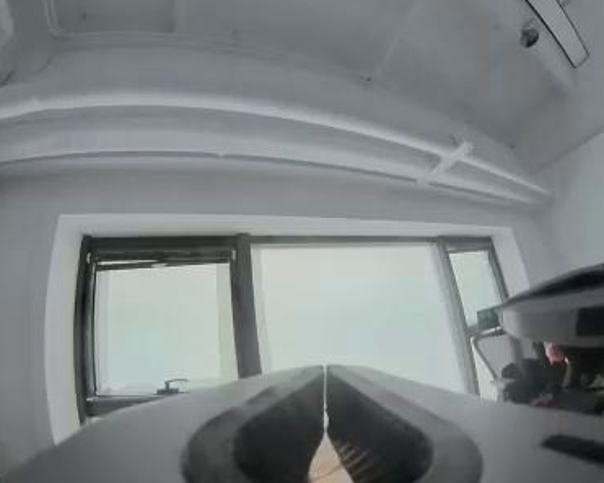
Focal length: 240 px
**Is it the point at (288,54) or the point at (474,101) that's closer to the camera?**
the point at (288,54)

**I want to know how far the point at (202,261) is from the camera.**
approx. 1.39 metres

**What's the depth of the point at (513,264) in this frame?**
approx. 2.08 metres

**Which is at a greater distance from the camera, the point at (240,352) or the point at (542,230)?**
the point at (542,230)

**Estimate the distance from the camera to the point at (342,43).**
approx. 1.37 metres

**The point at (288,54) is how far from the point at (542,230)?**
approx. 3.39 metres

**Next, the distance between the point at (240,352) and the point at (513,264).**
approx. 2.75 metres

